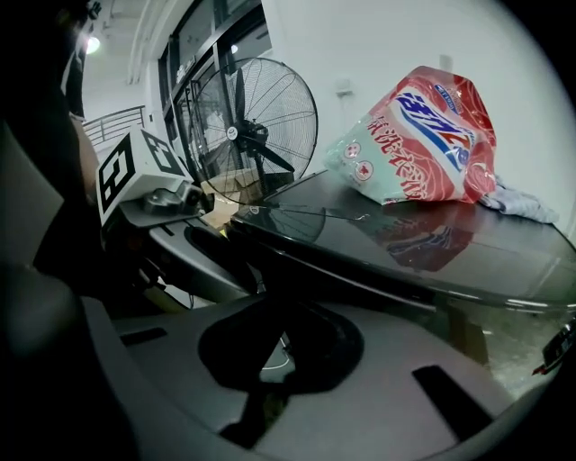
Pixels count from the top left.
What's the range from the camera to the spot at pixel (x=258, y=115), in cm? Around 57.9 cm.
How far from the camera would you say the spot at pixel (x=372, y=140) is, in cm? The camera is 12.6 cm from the spot at pixel (x=372, y=140).
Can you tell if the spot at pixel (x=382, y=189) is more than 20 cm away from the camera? No.
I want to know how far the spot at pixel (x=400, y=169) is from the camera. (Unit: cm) It's 10.9 cm away.
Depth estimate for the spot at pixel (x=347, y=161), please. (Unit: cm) It's 15.3 cm away.
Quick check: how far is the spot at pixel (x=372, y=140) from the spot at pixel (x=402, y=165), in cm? They're about 4.6 cm apart.
